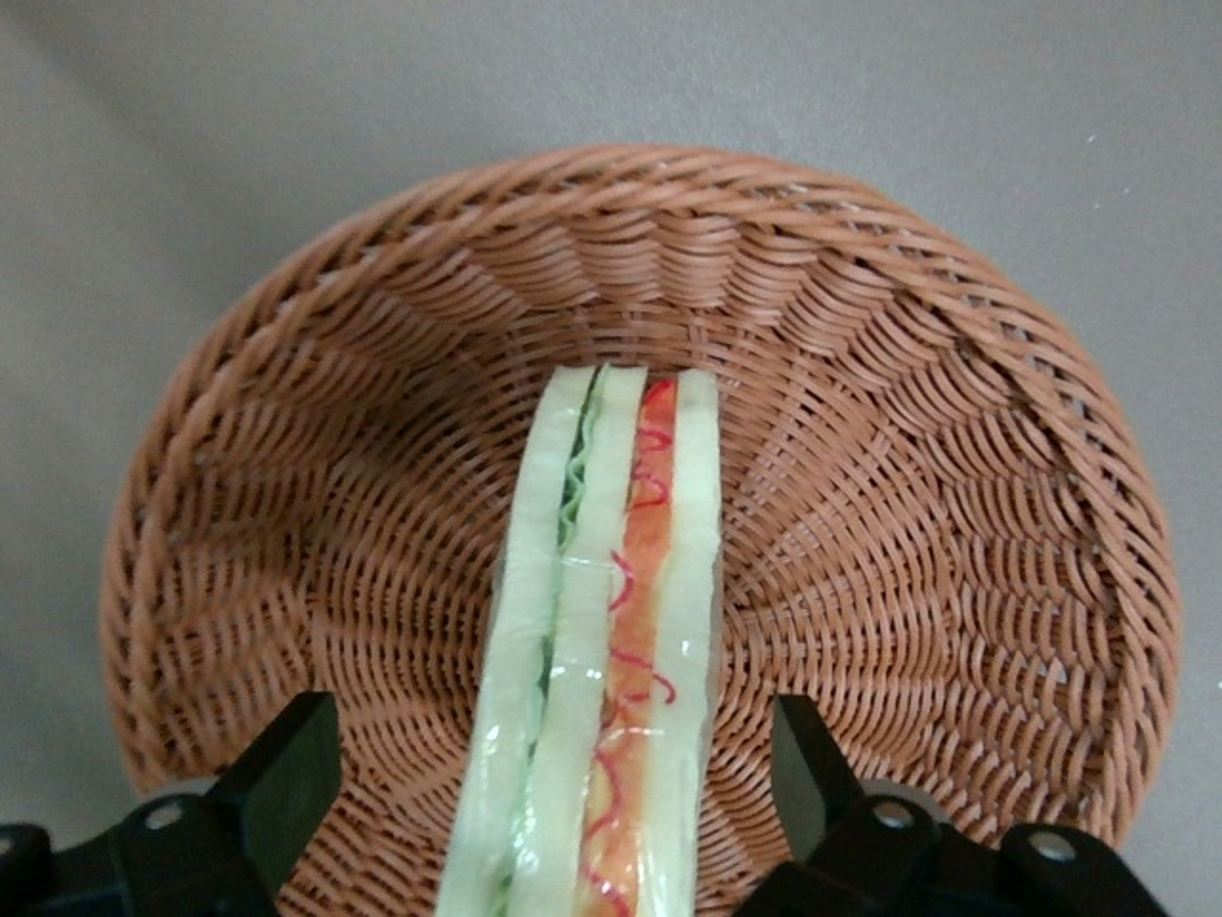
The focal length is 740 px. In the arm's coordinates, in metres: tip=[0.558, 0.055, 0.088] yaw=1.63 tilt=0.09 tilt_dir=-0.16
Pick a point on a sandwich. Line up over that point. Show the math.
Sandwich: pixel (602, 667)
Going straight down, the gripper lands at: (561, 705)
Error right in the picture ≈ 0.010 m
Error up in the picture ≈ 0.009 m
Picture right, in the arm's axes = (cos(yaw), sin(yaw)) = (cos(1.63), sin(1.63)) = (-0.059, 0.998)
Picture up, in the arm's axes = (-sin(yaw), cos(yaw)) = (-0.998, -0.059)
Move = error right * picture right + error up * picture up = 0.010 * (-0.059, 0.998) + 0.009 * (-0.998, -0.059) = (-0.010, 0.009) m
New position = tip + move = (0.558, 0.055) + (-0.010, 0.009) = (0.548, 0.064) m
Distance to move = sqrt((-0.010)^2 + 0.009^2) = 0.013 m
Already lined up (within 0.02 m)? 0.013 < 0.02, so yes
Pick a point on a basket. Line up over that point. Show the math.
Basket: pixel (344, 461)
Going straight down, the gripper lands at: (561, 705)
Error right in the picture ≈ -0.073 m
Error up in the picture ≈ 0.037 m
Picture right, in the arm's axes = (cos(yaw), sin(yaw)) = (cos(1.63), sin(1.63)) = (-0.059, 0.998)
Picture up, in the arm's axes = (-sin(yaw), cos(yaw)) = (-0.998, -0.059)
Move = error right * picture right + error up * picture up = -0.073 * (-0.059, 0.998) + 0.037 * (-0.998, -0.059) = (-0.033, -0.075) m
New position = tip + move = (0.558, 0.055) + (-0.033, -0.075) = (0.525, -0.020) m
Distance to move = sqrt((-0.033)^2 + (-0.075)^2) = 0.082 m
Already lined up (within 0.02 m)? 0.082 >= 0.02, so no
